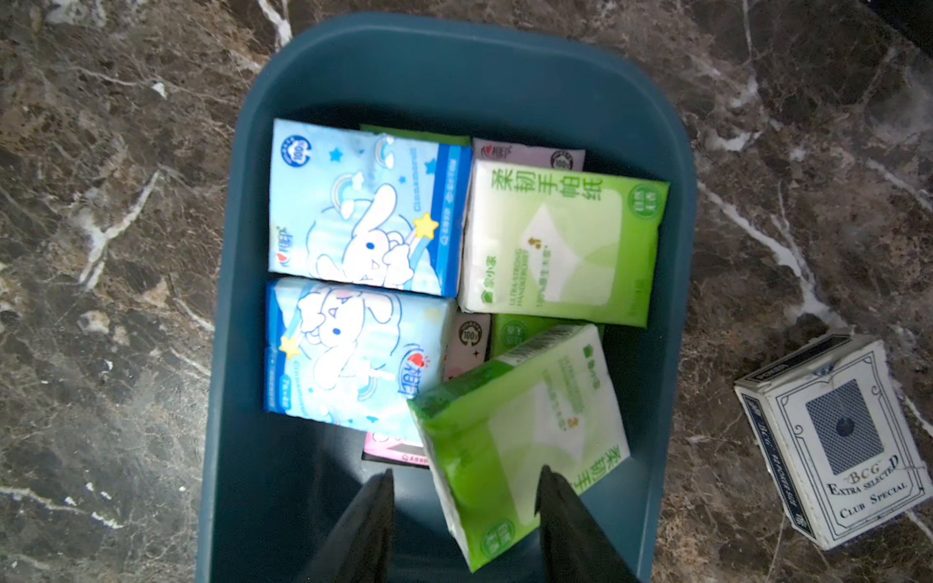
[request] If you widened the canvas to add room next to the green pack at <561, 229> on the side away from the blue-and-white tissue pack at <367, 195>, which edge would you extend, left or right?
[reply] right
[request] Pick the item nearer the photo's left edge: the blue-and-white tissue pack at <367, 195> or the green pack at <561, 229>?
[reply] the blue-and-white tissue pack
